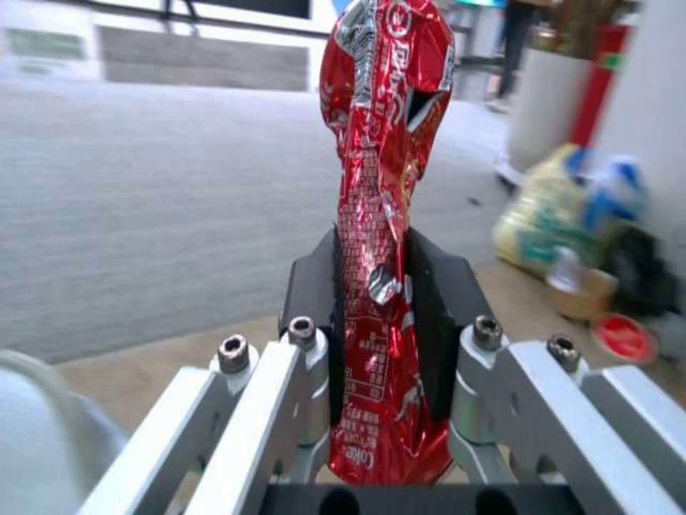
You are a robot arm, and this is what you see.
(1) Looking at this photo, is pixel column 522, row 224 or pixel column 547, row 143 farther from where the picture was taken?
Solution: pixel column 547, row 143
(2) What depth would a depth sensor at the camera report for pixel column 115, row 404, in centimeters? No need to be exact.
Solution: 59 cm
(3) What's the camera's distance to pixel column 287, row 209, in centimeters? No need to be exact.
Solution: 121 cm
(4) Where along the depth axis is pixel column 561, row 131, counting from the camera, in centimeters? No need to be exact.
Solution: 141 cm
(5) Judge whether pixel column 327, row 164 lies more than 76 cm away from the camera. (yes/no)
Solution: yes
(6) How far away from the viewer does pixel column 441, row 202 sit, in centimeters? No need to be exact.
Solution: 145 cm
(7) How much distance lies between pixel column 327, row 164 and pixel column 287, row 209, point to point, in centimeters? No need to be exact.
Solution: 42 cm
(8) Report the point-to-point distance between pixel column 522, row 224 and pixel column 547, row 143. Answer in centimeters. No need to be exact.
Solution: 55 cm
